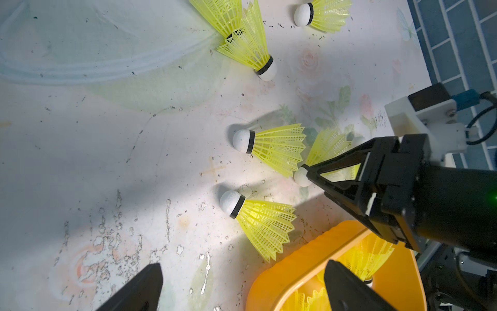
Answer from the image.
TCP-closest the bracketed shuttlecock at (246, 47) or the stray shuttlecock at (325, 14): the bracketed shuttlecock
